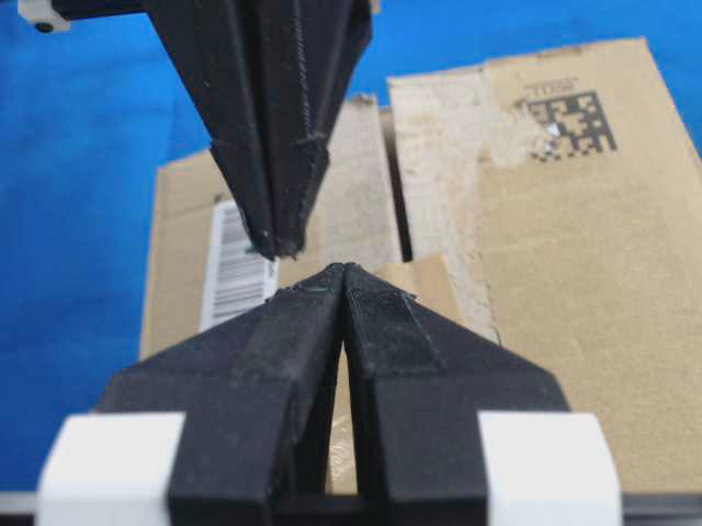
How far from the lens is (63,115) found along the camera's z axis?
0.490 m

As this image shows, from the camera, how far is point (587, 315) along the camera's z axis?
0.210 m

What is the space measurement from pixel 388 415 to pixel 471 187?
0.601 feet

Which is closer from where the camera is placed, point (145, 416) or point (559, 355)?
point (145, 416)

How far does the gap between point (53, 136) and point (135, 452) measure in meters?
0.464

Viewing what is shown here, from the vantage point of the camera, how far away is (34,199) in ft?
1.484

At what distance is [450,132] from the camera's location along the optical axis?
0.843ft

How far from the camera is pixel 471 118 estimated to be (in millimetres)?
259

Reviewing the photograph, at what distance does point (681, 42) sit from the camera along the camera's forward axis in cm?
38.8

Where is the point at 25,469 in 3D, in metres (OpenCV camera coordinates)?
(-0.157, 0.107, 0.349)

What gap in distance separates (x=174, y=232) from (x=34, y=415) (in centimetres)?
16.3

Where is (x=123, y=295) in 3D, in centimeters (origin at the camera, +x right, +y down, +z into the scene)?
(-12.1, 2.1, 39.1)

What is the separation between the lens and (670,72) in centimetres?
37.8

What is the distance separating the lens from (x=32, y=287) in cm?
41.3

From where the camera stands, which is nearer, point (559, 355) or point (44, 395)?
point (559, 355)

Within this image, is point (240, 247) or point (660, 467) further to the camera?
point (240, 247)

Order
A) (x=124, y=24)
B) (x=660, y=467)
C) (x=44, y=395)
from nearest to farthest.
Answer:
(x=660, y=467), (x=44, y=395), (x=124, y=24)

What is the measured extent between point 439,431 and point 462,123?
0.206m

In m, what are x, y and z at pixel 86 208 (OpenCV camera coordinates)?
(-0.158, -0.031, 0.435)

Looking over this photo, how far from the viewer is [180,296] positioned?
10.00 inches

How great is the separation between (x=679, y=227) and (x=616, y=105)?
0.054 meters

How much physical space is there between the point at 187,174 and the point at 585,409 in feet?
0.581

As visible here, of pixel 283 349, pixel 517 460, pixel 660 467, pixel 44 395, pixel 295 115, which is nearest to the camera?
pixel 517 460
